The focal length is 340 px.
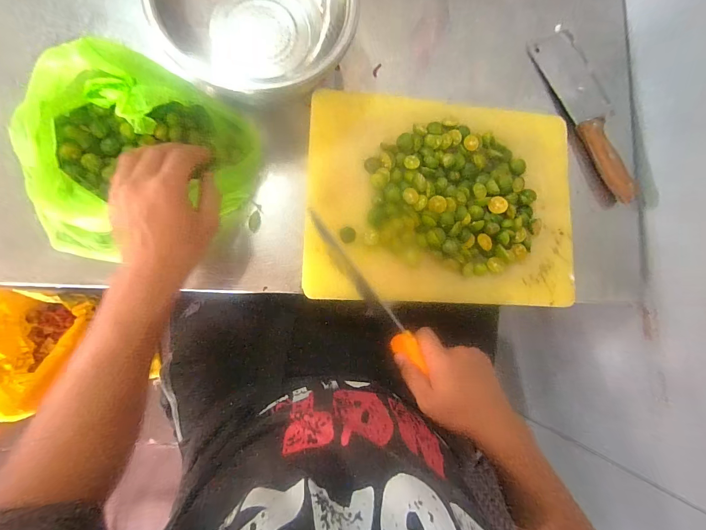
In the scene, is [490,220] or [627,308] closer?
[490,220]

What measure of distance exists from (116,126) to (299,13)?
0.28 m

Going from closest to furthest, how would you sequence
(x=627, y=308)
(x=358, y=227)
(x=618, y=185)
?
1. (x=358, y=227)
2. (x=618, y=185)
3. (x=627, y=308)

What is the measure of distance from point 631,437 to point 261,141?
0.79 m

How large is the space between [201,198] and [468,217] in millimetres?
341

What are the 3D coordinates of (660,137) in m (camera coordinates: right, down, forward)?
(0.496, -0.205, 0.543)

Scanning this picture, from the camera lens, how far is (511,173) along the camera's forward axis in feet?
1.65

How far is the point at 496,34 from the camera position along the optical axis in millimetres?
545

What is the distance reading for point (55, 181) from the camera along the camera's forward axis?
0.39 m

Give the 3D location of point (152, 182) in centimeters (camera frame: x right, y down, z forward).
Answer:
(-18.0, -7.4, 30.2)

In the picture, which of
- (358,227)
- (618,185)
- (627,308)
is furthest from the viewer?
(627,308)

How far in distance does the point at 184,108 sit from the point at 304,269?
0.26 meters

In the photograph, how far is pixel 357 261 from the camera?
465 mm

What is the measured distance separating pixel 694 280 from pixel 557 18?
0.47m

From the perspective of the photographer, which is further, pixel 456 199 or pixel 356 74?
pixel 356 74

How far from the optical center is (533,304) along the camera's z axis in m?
0.48

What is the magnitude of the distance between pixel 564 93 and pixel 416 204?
32.7 centimetres

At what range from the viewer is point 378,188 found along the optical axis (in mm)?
475

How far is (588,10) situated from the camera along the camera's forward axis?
0.59m

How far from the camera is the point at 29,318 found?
3.106 feet

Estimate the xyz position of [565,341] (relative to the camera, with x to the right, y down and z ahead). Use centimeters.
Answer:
(45.8, 16.4, 72.6)

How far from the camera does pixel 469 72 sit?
0.55 metres
